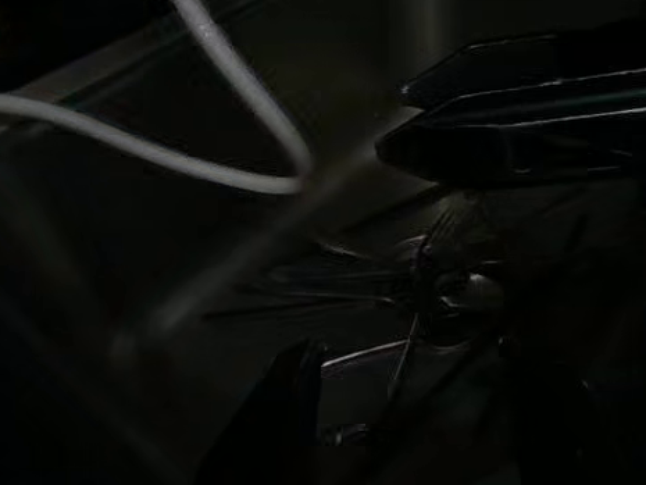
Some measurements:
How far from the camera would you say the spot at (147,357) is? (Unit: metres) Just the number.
0.413
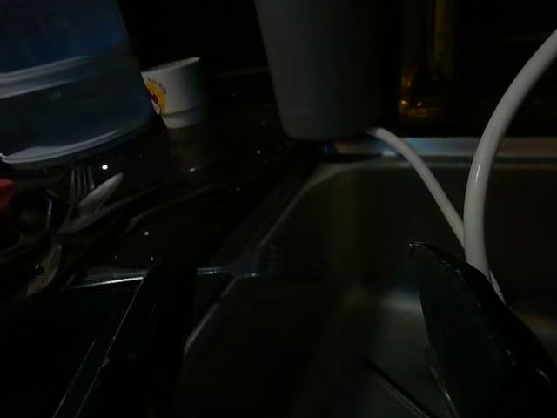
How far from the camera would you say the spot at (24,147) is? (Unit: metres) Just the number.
0.485
